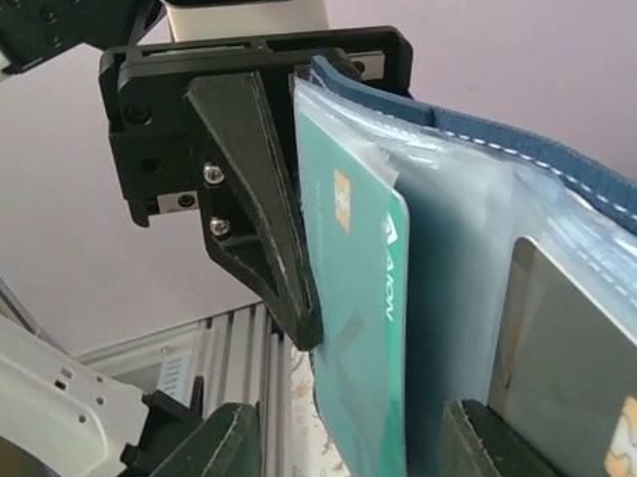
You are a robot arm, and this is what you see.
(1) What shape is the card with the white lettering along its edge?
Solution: It is a flat rectangle with rounded corners.
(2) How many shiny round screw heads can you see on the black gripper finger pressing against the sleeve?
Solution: There are two shiny screw heads on that finger.
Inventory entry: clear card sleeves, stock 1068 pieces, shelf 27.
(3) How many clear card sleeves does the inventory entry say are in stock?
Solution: The entry lists 1068 pieces in stock.
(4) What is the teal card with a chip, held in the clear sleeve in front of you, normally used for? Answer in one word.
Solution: Payment
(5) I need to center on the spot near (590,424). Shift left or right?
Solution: right
